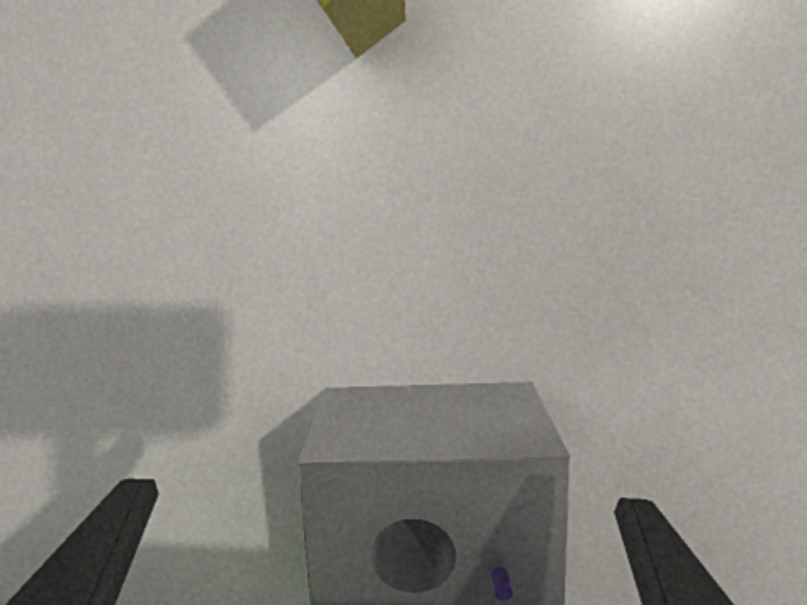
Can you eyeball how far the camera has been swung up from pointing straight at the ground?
14 deg

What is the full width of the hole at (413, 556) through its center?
1 inch

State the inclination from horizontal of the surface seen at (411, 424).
90 deg

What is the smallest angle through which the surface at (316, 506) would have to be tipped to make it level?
0 deg

